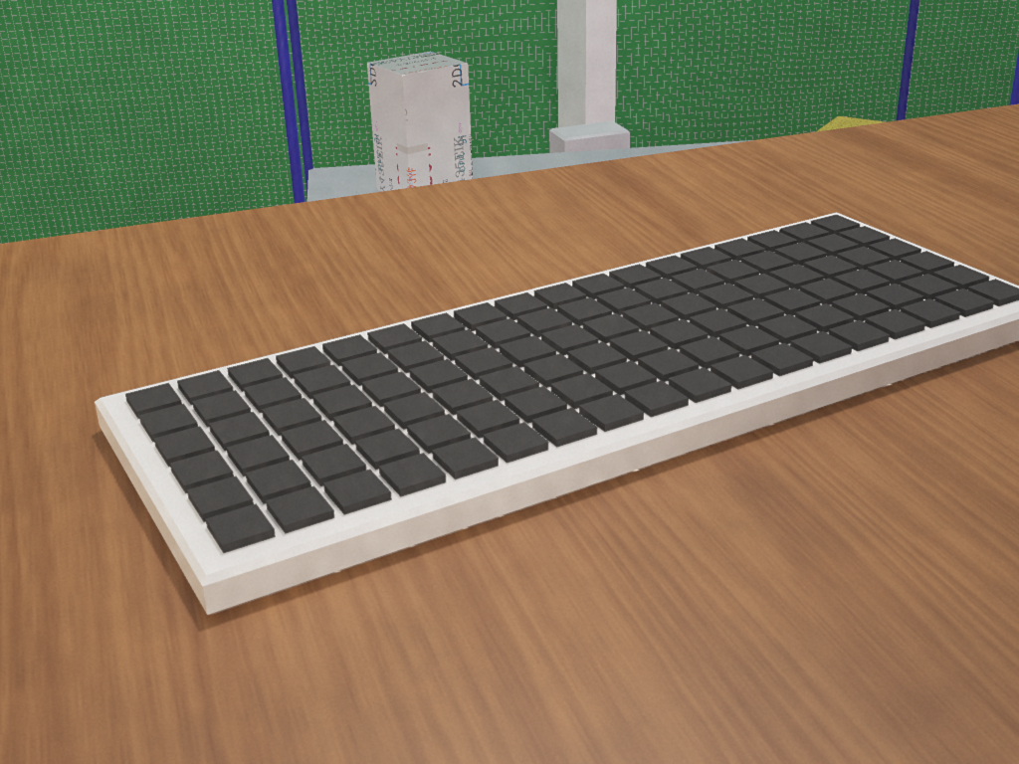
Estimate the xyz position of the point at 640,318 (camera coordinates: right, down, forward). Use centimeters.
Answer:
(5.2, -2.5, 49.1)

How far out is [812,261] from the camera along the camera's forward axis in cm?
54.0

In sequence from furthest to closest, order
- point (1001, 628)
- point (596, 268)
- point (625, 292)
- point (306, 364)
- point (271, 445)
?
point (596, 268), point (625, 292), point (306, 364), point (271, 445), point (1001, 628)

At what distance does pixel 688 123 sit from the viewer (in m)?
2.65

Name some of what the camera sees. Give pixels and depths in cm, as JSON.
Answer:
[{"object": "keyboard", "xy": [531, 397], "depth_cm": 43.5}]

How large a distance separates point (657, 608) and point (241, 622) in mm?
119

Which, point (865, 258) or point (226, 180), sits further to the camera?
point (226, 180)

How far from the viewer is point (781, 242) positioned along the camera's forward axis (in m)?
0.56

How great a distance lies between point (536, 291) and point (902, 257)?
164mm

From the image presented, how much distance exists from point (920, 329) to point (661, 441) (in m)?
0.13

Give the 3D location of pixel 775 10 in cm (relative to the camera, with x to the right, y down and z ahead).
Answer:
(55.1, -76.9, 256.5)

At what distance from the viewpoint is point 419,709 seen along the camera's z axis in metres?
0.32

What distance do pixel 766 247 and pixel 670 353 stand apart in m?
0.12

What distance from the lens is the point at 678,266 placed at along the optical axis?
0.54 metres

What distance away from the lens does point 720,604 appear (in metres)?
0.36

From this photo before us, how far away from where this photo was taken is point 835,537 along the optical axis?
0.38 meters

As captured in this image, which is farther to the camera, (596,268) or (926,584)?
(596,268)

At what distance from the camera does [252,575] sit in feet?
1.17
